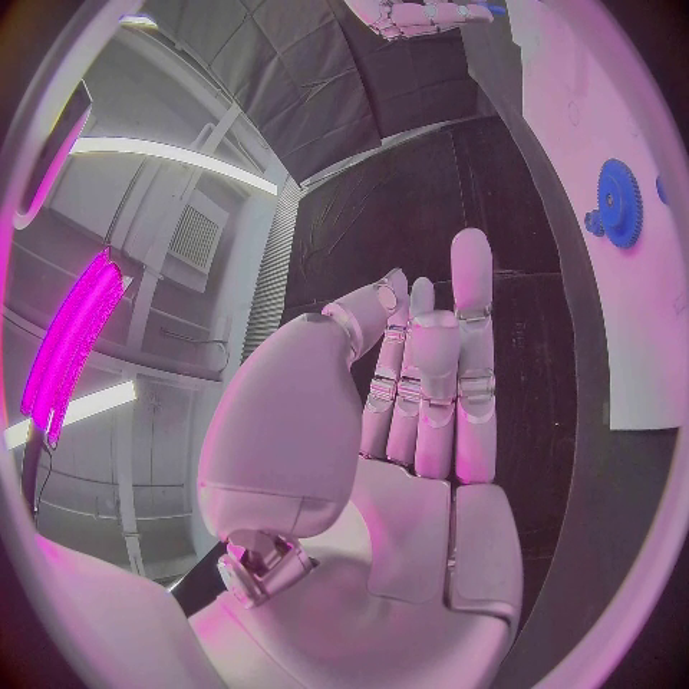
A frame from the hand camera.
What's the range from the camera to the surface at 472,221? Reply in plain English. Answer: From the lens, the surface at 472,221 is about 0.67m away.
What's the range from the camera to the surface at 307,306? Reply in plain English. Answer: From the lens, the surface at 307,306 is about 1.02m away.
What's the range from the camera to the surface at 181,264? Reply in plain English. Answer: From the lens, the surface at 181,264 is about 1.30m away.
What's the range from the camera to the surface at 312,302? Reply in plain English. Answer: From the lens, the surface at 312,302 is about 1.02m away.
